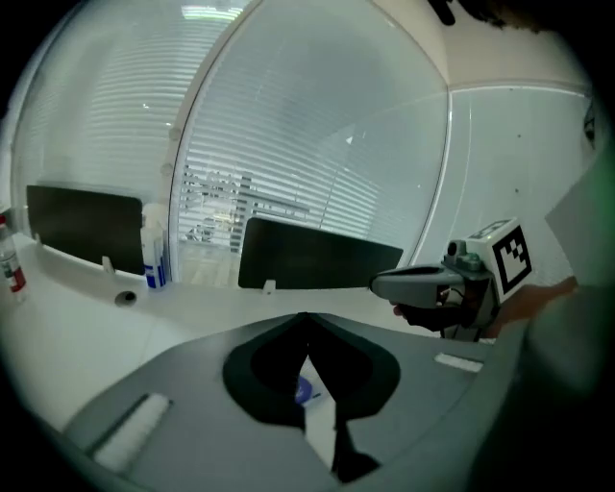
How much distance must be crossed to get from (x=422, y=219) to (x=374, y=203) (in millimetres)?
467

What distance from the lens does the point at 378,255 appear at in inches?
24.64

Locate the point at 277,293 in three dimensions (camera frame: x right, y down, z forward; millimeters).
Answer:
(-107, 172, 486)

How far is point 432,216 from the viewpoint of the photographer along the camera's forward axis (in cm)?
73.7

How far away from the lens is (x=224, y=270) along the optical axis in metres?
0.414

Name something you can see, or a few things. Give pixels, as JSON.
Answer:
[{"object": "pack", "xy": [304, 390]}]

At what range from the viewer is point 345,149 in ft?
1.398

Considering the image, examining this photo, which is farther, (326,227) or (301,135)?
(326,227)

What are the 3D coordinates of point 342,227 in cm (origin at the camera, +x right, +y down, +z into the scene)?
(13.1, -6.5, 53.5)

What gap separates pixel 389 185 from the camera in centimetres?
55.2

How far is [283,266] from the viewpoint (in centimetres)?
46.2

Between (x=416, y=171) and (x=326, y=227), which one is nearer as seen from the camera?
(x=326, y=227)

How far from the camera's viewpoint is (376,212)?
576 millimetres

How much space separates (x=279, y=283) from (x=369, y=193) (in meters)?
0.480

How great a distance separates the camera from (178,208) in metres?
0.308

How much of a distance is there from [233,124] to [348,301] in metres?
0.711

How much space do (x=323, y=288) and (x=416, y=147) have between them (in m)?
0.807

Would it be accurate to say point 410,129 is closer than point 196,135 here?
No
